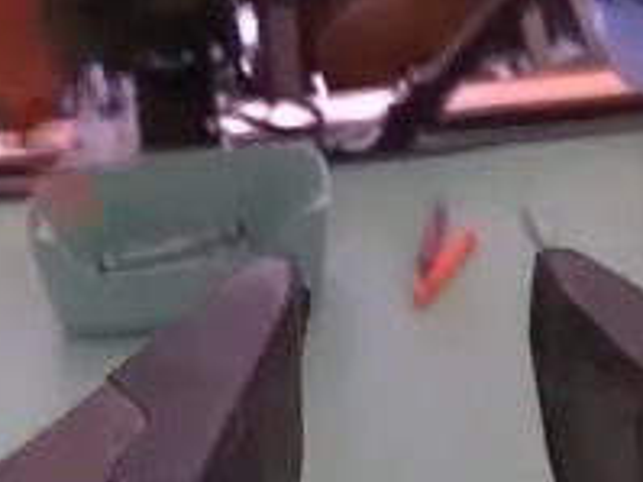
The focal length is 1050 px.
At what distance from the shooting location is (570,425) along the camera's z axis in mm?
95

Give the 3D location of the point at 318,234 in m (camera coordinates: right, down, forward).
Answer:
(-0.002, -0.004, 0.522)

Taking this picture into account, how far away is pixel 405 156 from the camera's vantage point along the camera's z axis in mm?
725

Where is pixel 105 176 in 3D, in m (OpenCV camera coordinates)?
(-0.117, -0.036, 0.569)

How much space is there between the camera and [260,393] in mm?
78

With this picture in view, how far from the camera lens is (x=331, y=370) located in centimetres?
48.7

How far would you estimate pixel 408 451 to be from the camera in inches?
16.95

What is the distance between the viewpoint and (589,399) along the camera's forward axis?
9.0 cm

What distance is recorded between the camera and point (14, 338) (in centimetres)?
53.4

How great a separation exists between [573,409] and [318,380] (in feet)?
1.287

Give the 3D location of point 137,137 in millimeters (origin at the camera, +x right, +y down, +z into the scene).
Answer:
(-123, -70, 699)

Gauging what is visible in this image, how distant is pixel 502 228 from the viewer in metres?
0.612

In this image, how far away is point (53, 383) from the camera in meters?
0.493

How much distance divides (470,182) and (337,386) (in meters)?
0.242
